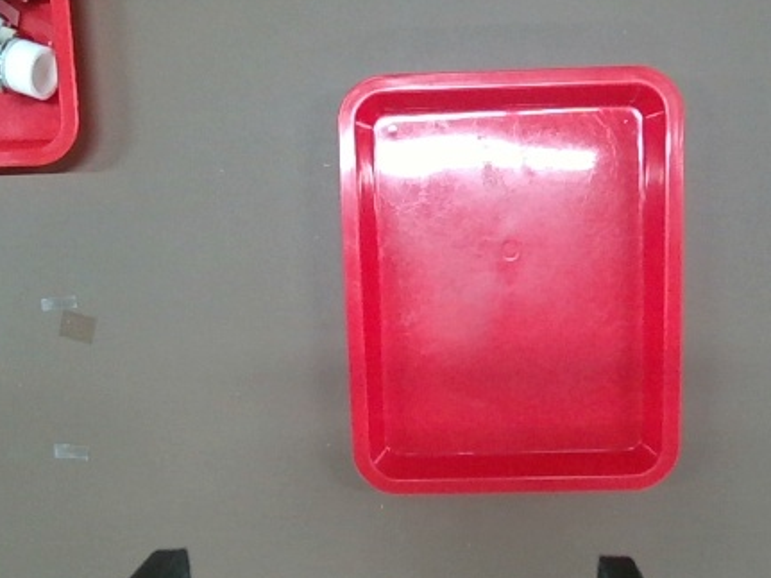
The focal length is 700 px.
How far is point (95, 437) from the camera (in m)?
0.601
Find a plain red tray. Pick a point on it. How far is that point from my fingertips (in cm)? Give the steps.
Where the fingertips would meet: pixel (400, 569), depth ≈ 16.4 cm
Plain red tray: pixel (516, 197), depth ≈ 56.3 cm
Forward = object depth − fingertip depth = 56.3 − 16.4 = 39.9 cm
Right of the fingertips ≈ 6.7 cm
Down from the fingertips ≈ -15.7 cm
Distance = √(forward² + right² + down²) = √(39.9² + 6.7² + (-15.7)²) = 43.4 cm
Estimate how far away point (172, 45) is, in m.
0.555
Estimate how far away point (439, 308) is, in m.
0.576
